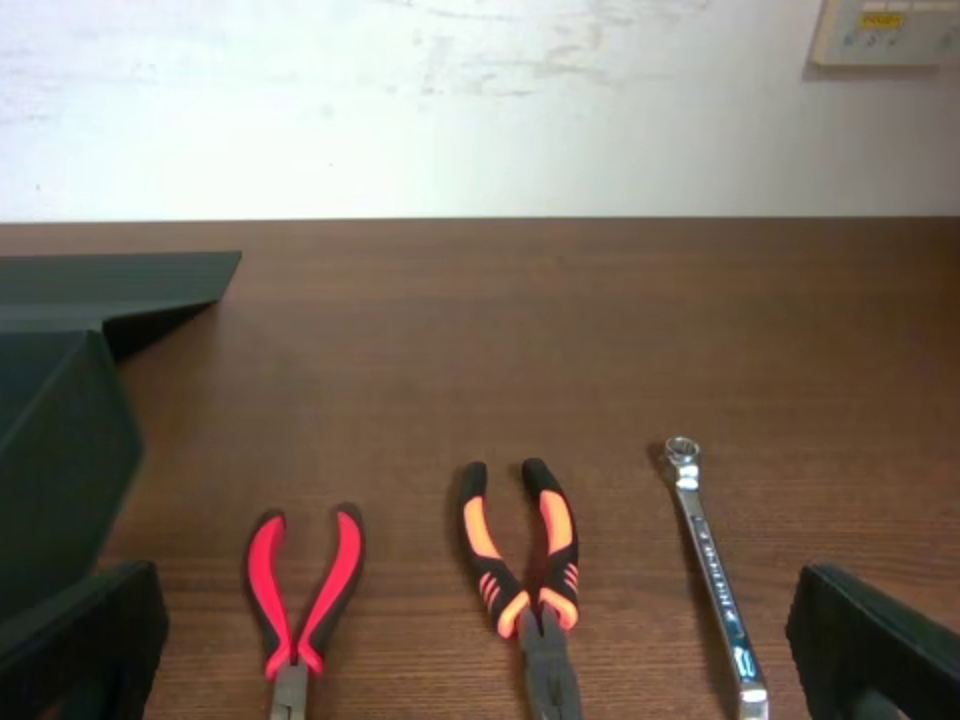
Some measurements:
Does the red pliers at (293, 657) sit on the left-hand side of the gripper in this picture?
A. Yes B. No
A.
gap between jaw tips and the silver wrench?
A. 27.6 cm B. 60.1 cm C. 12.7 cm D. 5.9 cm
A.
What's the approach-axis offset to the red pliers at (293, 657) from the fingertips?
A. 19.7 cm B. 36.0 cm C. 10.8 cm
C.
